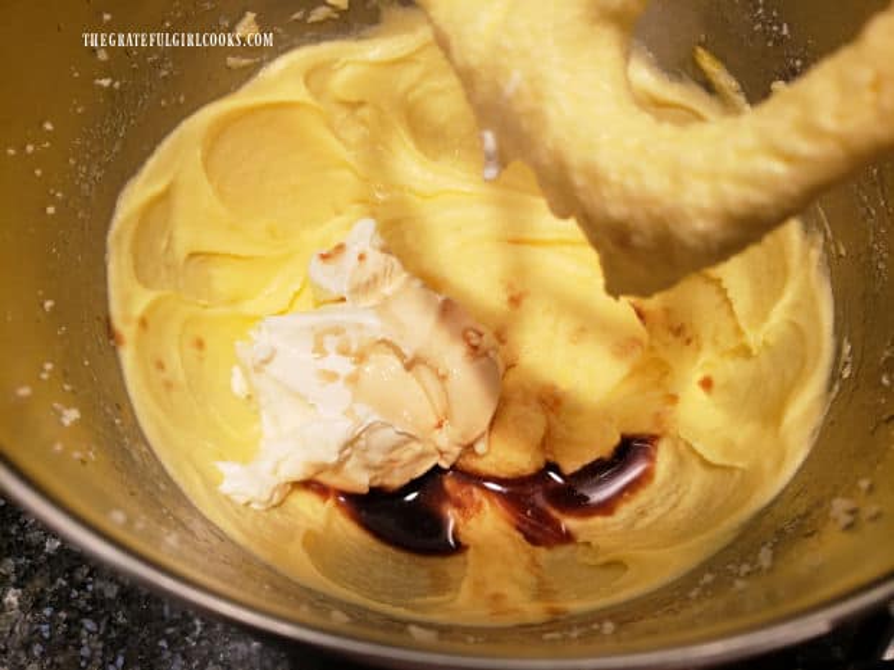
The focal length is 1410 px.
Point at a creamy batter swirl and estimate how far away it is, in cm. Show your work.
Location: (512, 283)
Opposite edges: (126, 190), (795, 467)
Apparent size = √((795 - 126)² + (467 - 190)²) = 724 px
Real size ≈ 16.1 cm
Depth = focal length × real size / apparent size = 1410 × 16.1 / 724 = 31.4 cm
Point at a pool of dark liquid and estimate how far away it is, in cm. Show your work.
Location: (512, 496)
Opposite edges: (356, 522), (651, 476)
Apparent size = √((651 - 356)² + (522 - 476)²) = 299 px
Real size ≈ 6.5 cm
Depth = focal length × real size / apparent size = 1410 × 6.5 / 299 = 30.7 cm
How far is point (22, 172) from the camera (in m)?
0.283
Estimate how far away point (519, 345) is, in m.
0.319
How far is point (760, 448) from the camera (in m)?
0.292
